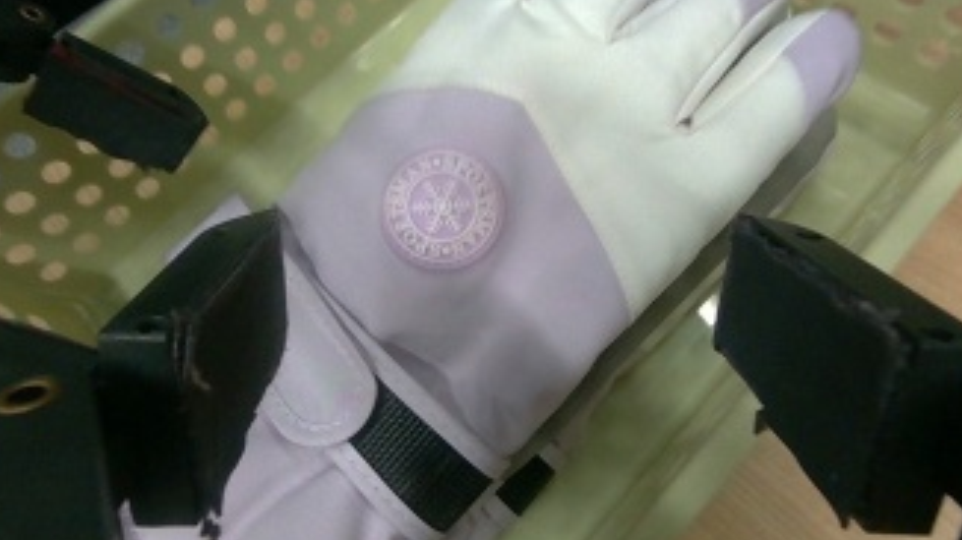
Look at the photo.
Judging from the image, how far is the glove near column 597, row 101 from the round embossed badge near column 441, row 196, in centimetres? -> Roughly 4.5 cm.
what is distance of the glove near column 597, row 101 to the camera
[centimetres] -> Roughly 15.8 cm.
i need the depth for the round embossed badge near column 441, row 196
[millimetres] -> Roughly 154 mm.
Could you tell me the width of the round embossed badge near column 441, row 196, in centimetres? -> Roughly 2.8 cm.
